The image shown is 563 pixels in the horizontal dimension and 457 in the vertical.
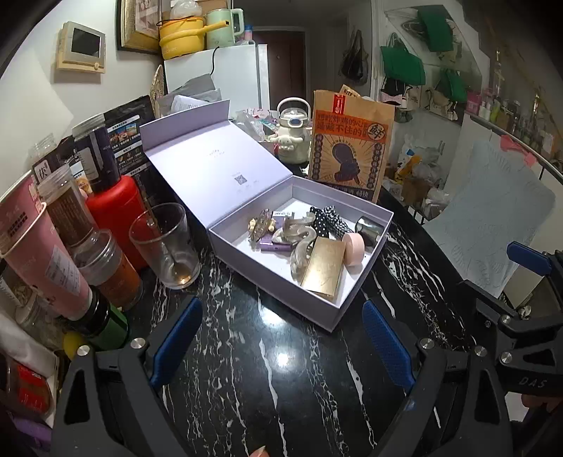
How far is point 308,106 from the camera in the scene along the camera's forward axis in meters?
0.525

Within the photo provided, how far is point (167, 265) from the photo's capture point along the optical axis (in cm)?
26.3

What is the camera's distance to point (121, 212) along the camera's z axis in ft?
0.851

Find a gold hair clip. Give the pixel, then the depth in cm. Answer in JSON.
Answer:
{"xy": [261, 227], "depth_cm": 35.3}

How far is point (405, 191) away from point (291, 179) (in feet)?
5.721

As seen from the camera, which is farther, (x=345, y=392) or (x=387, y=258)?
(x=387, y=258)

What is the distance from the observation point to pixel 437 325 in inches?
9.30

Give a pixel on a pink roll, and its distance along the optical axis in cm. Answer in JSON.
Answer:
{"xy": [354, 249], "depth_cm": 29.3}

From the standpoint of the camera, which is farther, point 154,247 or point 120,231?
point 120,231

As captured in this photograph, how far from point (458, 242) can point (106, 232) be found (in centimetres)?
102.5

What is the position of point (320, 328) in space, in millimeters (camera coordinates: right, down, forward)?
(51, 116, 257)

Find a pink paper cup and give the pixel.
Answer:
[39,253]

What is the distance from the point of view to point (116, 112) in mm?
267

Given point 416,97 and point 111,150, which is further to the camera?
point 416,97

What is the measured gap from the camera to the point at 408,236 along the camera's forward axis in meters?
0.380

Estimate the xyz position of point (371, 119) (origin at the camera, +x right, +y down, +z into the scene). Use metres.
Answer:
(0.162, -0.210, 0.318)

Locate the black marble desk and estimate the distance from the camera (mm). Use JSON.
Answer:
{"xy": [282, 359], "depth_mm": 228}

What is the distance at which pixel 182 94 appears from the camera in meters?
0.500

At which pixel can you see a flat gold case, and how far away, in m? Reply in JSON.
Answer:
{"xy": [324, 269], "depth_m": 0.276}

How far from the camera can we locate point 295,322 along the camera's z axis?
266 millimetres

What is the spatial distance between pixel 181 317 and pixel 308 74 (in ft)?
13.322

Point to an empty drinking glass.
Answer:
(165, 243)

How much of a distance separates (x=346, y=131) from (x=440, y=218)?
67.1cm
